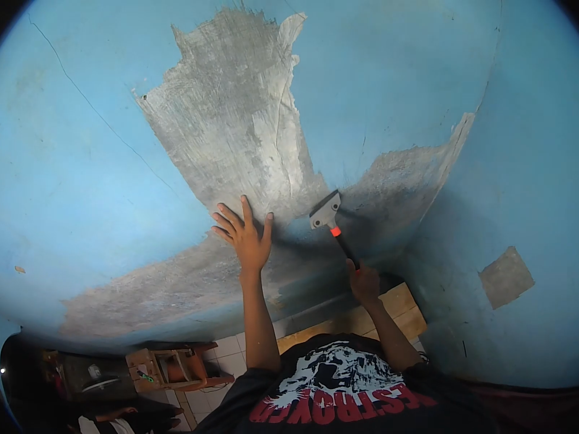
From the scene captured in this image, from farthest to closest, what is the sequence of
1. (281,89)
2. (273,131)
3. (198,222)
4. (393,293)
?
(393,293) → (198,222) → (273,131) → (281,89)

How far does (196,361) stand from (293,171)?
6.014 feet

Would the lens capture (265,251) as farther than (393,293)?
No

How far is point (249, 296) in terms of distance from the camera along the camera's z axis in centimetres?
45.9

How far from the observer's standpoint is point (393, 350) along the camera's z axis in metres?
0.41

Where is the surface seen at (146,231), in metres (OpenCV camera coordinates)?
(-0.308, 0.029, 0.407)

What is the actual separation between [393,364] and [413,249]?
1.03 meters

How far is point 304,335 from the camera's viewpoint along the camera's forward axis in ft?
4.57

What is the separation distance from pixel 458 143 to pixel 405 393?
737 millimetres

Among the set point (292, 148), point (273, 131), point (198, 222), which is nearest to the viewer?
point (273, 131)

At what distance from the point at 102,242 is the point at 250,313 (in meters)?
0.37

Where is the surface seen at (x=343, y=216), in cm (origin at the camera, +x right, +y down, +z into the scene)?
(16.7, -0.2, 68.3)

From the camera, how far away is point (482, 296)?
70.4cm

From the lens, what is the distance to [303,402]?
23.2cm

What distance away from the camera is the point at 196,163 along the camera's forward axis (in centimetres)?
33.8

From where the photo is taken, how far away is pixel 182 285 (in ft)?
2.23

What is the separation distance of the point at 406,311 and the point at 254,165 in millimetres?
1522

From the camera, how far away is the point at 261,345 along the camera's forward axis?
16.15 inches

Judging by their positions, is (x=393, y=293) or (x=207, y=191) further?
(x=393, y=293)

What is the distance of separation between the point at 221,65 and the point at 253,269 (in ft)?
1.29

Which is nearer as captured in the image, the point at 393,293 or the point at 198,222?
the point at 198,222

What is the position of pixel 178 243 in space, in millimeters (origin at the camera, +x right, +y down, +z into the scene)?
(-270, 63, 490)

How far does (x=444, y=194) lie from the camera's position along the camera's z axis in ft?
2.65
